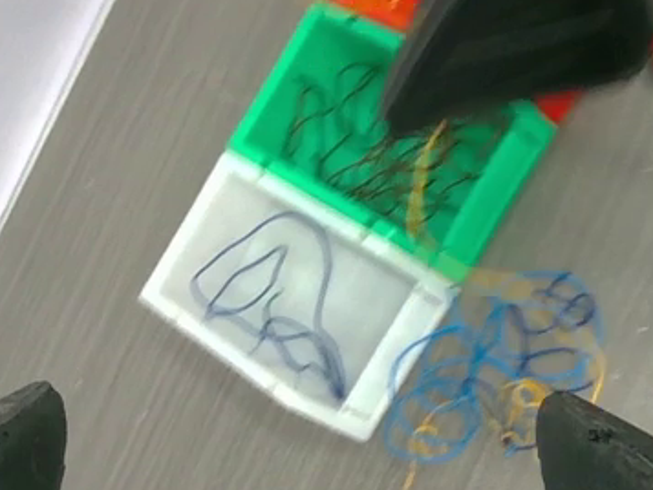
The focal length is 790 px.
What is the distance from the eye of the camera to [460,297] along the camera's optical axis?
550 millimetres

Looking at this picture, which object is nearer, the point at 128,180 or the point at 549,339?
the point at 549,339

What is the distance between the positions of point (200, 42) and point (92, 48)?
0.379ft

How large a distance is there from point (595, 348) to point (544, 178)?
12.1cm

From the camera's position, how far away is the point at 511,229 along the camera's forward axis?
21.59 inches

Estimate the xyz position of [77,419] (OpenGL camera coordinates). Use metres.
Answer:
(-0.207, -0.146, -0.645)

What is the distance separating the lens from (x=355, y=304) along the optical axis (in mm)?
574

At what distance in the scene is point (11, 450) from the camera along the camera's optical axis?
11.9 centimetres

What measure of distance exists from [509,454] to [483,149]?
208 mm

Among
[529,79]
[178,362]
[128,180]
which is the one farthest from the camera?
[128,180]

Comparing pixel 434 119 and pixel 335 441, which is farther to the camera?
pixel 335 441

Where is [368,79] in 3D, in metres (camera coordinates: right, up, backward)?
(0.031, 0.123, -0.603)

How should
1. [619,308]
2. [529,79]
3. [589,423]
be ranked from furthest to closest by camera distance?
[619,308], [529,79], [589,423]

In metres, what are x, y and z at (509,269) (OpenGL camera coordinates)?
(0.124, -0.018, -0.542)

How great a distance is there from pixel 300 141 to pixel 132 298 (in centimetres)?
19.3

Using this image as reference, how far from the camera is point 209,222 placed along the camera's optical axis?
21.99 inches

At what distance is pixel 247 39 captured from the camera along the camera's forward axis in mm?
668

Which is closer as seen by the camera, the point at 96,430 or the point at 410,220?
the point at 410,220

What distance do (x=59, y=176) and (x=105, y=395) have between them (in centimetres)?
20.6

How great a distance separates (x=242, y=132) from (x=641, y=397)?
0.314 meters

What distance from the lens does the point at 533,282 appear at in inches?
21.03

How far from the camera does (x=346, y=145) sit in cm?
60.6

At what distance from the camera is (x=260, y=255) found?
607 mm
